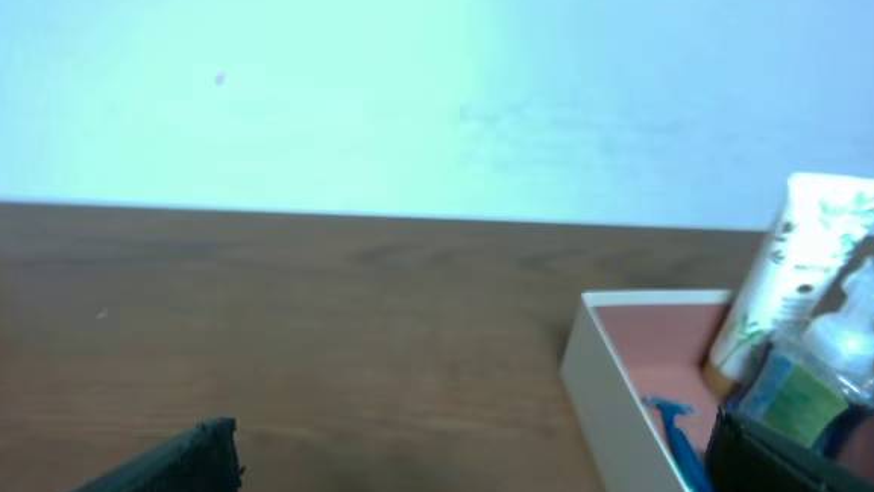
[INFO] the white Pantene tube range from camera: 34.2 cm
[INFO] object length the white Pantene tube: 20.4 cm
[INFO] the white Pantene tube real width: 5.8 cm
